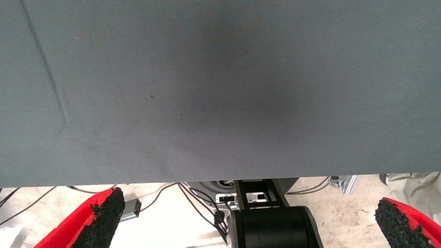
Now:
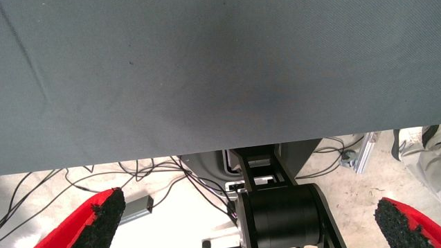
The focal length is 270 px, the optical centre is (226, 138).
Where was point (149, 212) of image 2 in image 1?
[136, 216]
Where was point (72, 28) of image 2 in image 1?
[100, 61]
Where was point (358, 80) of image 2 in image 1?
[362, 129]
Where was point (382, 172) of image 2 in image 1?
[369, 194]
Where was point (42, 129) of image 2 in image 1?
[56, 149]
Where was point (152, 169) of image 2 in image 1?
hidden
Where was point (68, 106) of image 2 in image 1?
[85, 130]
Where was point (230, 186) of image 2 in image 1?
[220, 198]
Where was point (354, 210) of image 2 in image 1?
[338, 229]
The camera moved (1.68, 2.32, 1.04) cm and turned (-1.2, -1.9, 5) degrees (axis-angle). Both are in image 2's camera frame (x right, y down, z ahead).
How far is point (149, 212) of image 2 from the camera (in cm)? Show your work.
Same point in image 1: (136, 216)
Lens distortion: small
Corrected for the turn = (136, 216) rotated by (1.2, 1.9, -5) degrees = (153, 216)
Disparity in x = 153 - 149 = 4 px, too small to triangulate
Depth ~ 136.3 cm
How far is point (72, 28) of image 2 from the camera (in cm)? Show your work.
Same point in image 1: (100, 61)
Lens distortion: small
Corrected for the turn = (100, 61) rotated by (1.2, 1.9, -5) degrees = (104, 67)
Disparity in y = 67 - 28 = 39 px
Pixels from centre = 67 - 138 = -71 px
Depth = (focal length * move down - pixels from centre * move ahead) / disparity = (270 * 2.32 - (-71) * 1.04) / 39 = (626.4 - (-73.84)) / 39 = 700.24 / 39 = 18.0 cm
